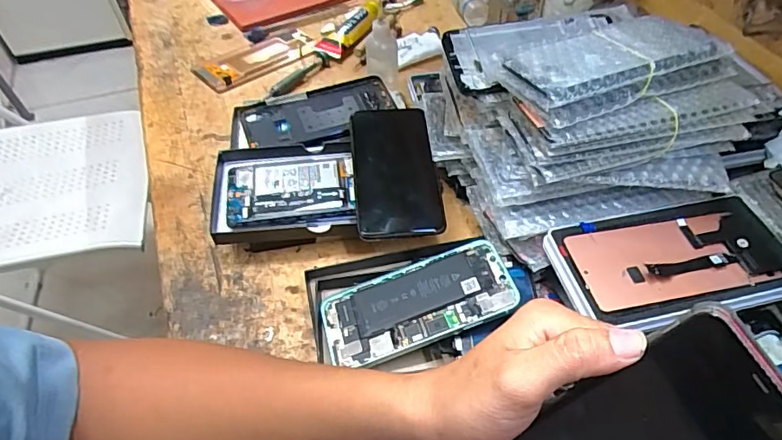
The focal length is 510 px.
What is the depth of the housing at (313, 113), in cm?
55.6
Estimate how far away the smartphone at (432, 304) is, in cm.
40.7
